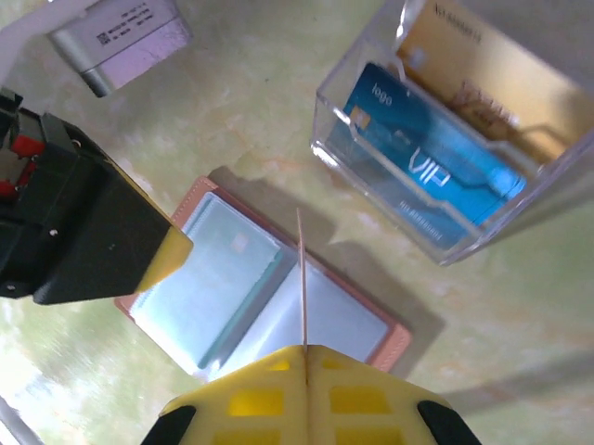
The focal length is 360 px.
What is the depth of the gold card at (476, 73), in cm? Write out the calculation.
True size ~ 8.4 cm
Opposite edges: (410, 28), (576, 141)
Size in pixels = sqrt((576 - 410)**2 + (141 - 28)**2) = 201 px
Distance from the camera = focal length * true size / size in pixels = 360 * 8.4 / 201 = 15.0 cm
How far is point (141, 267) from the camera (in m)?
0.157
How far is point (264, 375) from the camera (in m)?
0.074
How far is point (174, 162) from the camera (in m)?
0.241
